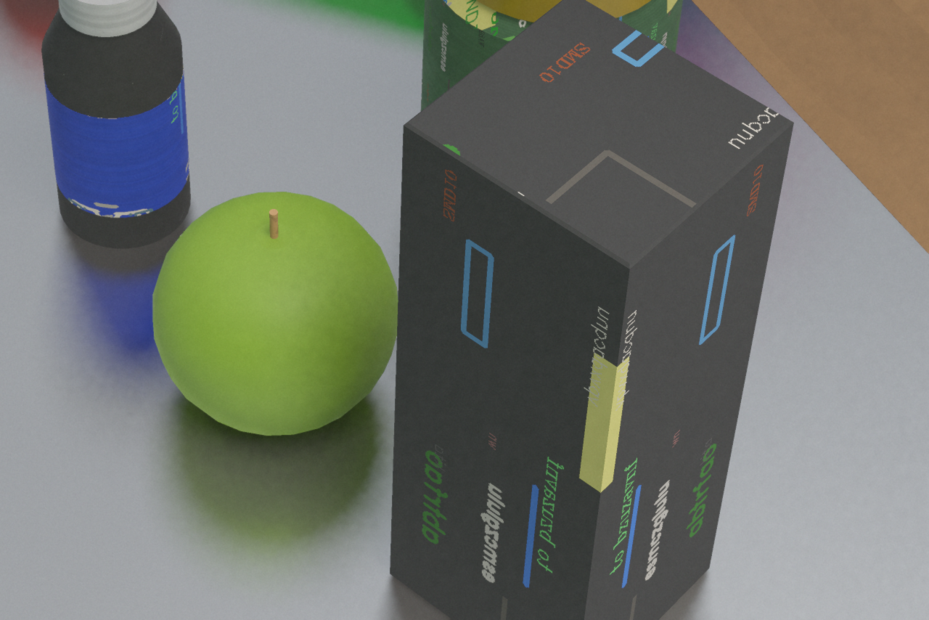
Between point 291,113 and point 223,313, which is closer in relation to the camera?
point 223,313

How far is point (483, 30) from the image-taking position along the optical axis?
31.12 inches

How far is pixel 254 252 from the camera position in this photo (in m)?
0.76

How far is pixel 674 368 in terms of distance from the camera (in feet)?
2.15

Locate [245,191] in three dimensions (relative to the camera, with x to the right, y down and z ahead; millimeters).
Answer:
(-74, -40, 868)

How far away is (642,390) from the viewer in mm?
646

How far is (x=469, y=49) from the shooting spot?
800 mm

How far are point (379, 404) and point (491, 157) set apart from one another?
205mm

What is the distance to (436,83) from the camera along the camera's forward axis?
0.83 metres

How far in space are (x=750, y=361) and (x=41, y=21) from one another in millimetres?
286

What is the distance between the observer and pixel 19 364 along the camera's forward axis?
814 millimetres

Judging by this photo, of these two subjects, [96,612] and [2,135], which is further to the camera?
[2,135]

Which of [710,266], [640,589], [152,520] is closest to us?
[710,266]

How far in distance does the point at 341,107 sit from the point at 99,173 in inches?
4.25

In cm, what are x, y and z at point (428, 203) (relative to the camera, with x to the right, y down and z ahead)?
(-0.9, -2.6, 63.7)

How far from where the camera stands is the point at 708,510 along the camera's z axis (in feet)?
2.43

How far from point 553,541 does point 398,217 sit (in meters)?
0.20
